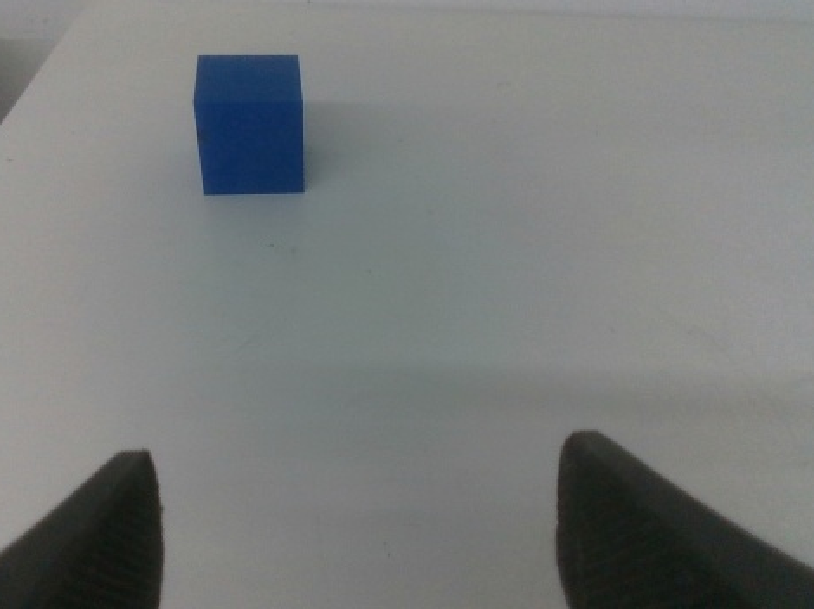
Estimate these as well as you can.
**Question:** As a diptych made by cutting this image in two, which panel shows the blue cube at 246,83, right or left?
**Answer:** Left

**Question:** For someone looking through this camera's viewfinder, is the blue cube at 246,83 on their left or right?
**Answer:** Left

